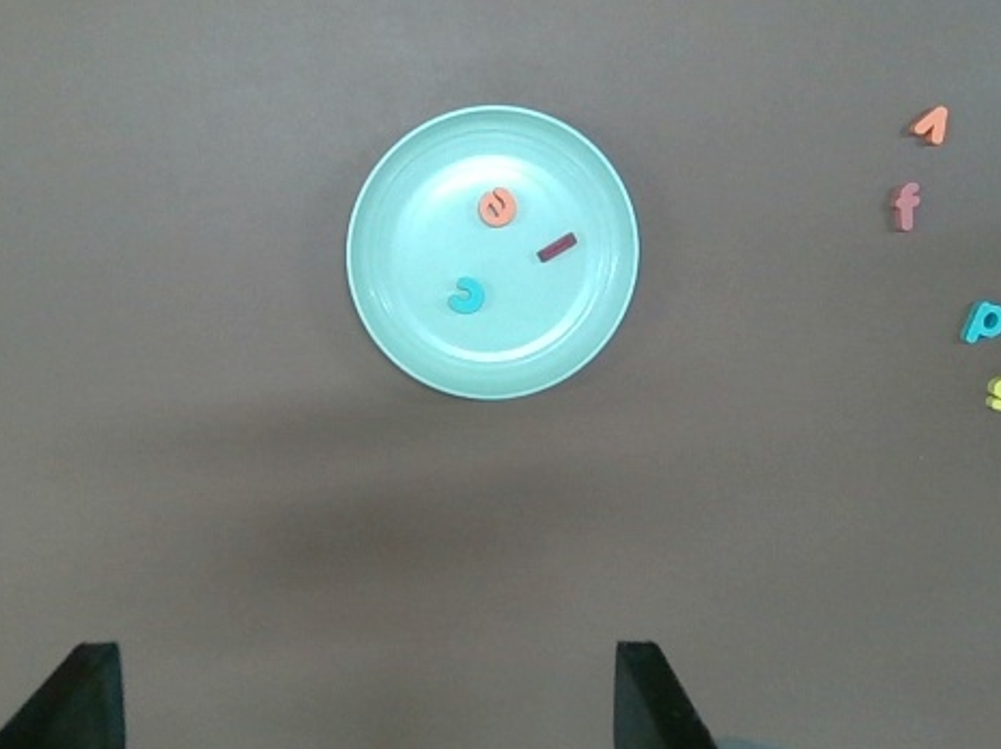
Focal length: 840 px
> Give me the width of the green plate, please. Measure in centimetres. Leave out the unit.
19.7
